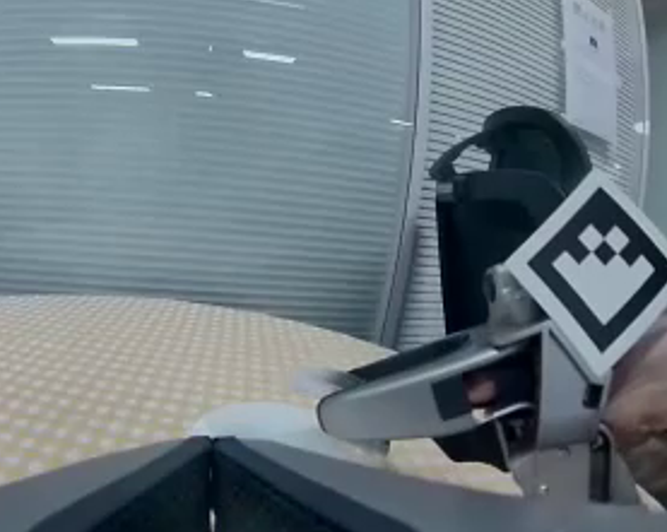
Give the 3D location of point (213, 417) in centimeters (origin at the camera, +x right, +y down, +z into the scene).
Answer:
(-9.6, 13.2, 28.6)

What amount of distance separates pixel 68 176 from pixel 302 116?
48.1cm

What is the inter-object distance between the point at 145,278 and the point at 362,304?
19.23 inches

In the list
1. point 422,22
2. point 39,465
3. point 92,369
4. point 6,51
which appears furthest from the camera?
point 422,22

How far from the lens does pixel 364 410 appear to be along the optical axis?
0.185m

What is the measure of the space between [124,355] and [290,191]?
0.479m

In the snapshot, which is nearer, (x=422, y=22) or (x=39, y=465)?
(x=39, y=465)

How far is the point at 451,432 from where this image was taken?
0.174 meters

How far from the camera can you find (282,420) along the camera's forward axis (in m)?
0.308

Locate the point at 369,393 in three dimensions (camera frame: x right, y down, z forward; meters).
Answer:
(0.020, 0.063, 0.184)

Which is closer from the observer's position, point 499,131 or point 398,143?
point 499,131

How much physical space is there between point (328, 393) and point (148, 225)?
1.866 ft

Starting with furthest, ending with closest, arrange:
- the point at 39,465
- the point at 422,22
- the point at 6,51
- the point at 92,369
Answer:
the point at 422,22
the point at 6,51
the point at 92,369
the point at 39,465

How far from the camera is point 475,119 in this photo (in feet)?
2.942

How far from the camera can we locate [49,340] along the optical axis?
1.126 ft

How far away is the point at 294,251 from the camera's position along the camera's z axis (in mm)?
769

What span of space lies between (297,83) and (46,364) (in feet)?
2.195

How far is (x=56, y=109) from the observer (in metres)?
0.508

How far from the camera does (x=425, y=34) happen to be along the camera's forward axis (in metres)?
0.787

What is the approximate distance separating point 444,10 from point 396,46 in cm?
18.6

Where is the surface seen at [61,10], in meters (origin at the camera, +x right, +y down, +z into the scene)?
(-0.470, -0.504, 0.467)

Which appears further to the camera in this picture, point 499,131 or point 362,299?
point 362,299

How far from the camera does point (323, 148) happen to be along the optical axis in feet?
2.455
